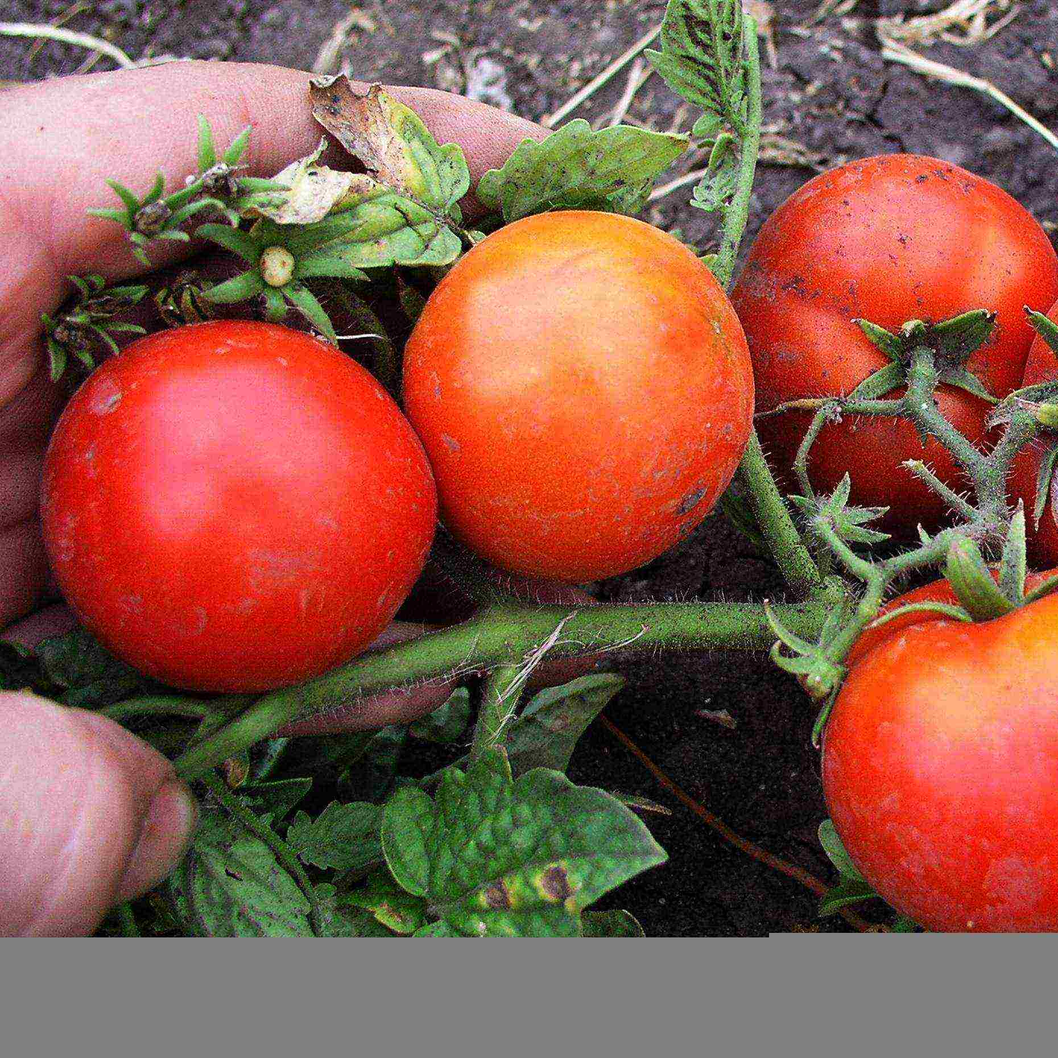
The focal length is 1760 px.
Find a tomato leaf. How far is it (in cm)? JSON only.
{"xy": [514, 847], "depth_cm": 26.9}
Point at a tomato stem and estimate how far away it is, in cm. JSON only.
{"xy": [500, 646], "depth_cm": 28.4}
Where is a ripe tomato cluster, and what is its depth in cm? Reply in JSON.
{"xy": [660, 423], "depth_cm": 25.9}
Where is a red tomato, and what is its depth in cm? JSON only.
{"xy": [1041, 760], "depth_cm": 24.1}
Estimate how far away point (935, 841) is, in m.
0.245
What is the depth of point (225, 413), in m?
0.243
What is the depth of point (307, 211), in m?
0.258
